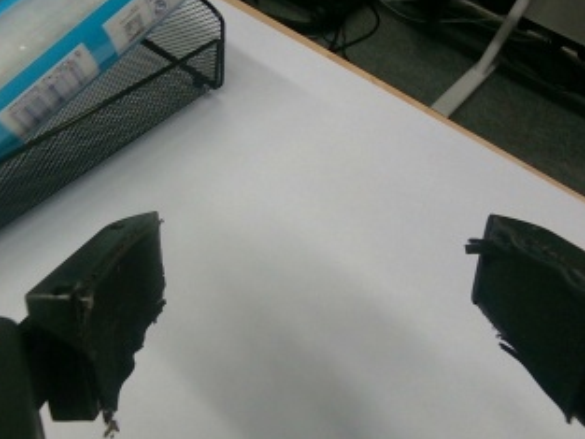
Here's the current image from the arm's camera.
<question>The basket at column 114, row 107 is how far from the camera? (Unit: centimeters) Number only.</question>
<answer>26.4</answer>
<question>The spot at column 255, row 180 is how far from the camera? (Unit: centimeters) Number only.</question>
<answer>31.6</answer>
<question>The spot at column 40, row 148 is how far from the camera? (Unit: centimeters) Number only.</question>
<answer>23.6</answer>
